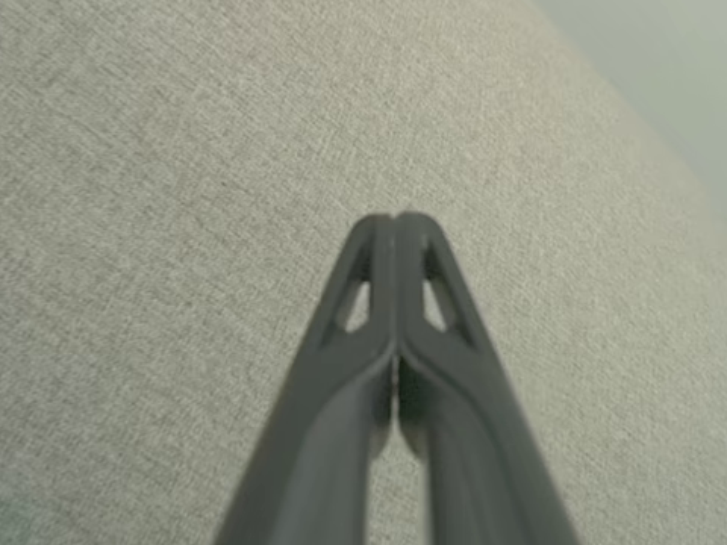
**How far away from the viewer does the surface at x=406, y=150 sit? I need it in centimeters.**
26.8 cm

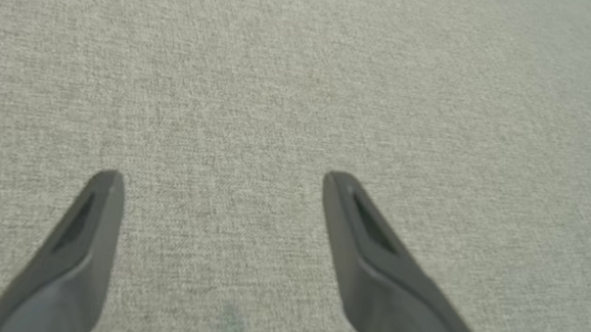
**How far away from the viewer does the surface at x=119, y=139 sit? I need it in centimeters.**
15.3 cm

